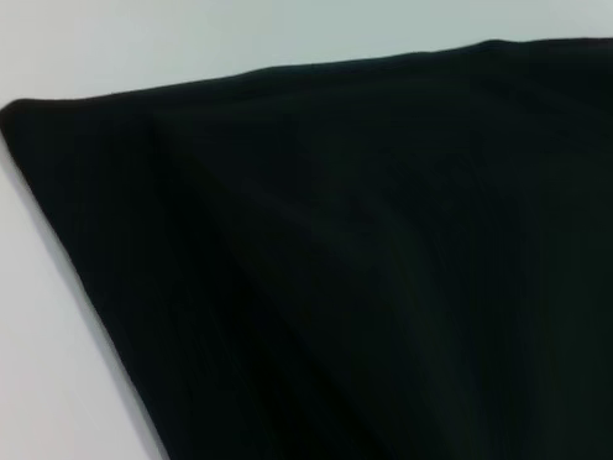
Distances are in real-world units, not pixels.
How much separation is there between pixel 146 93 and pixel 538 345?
0.579 feet

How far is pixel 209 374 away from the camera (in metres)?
0.226

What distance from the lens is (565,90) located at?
16.64 inches

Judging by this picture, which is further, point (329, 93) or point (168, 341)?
point (329, 93)

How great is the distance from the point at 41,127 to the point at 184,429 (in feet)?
0.379

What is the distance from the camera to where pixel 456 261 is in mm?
297

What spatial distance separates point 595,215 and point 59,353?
0.250 metres

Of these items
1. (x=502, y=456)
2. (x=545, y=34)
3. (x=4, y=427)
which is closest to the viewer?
(x=4, y=427)

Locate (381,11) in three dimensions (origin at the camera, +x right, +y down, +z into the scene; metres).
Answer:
(0.040, -0.118, 0.407)

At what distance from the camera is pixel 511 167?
35.1 cm

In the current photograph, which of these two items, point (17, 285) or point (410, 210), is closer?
point (17, 285)

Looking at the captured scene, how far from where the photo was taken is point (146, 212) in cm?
25.3

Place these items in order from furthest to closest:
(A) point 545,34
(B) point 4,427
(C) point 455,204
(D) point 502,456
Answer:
(A) point 545,34, (C) point 455,204, (D) point 502,456, (B) point 4,427

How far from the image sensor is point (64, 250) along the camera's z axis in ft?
0.771

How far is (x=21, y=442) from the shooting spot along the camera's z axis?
0.196 metres

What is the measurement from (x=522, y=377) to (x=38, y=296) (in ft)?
0.545

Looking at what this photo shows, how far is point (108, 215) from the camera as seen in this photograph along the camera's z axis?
24.7cm

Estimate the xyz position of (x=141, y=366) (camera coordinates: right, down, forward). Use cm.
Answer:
(-4.8, 4.0, 22.1)

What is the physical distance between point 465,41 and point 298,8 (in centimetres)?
10.6

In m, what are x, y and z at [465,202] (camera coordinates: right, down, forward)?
(0.068, -0.012, 0.321)

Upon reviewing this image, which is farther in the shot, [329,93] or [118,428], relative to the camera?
[329,93]

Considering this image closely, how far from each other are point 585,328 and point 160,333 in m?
0.173

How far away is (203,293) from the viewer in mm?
242
